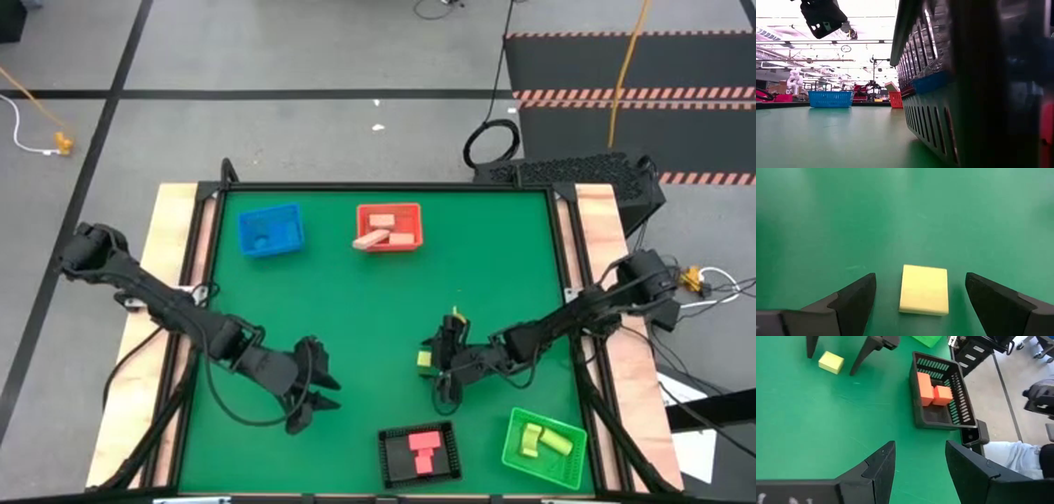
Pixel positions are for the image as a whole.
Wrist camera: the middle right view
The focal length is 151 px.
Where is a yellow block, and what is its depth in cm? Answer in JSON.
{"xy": [923, 289], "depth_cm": 9.4}
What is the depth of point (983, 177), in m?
0.181
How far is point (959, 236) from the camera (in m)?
0.136
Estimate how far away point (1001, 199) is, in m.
0.164
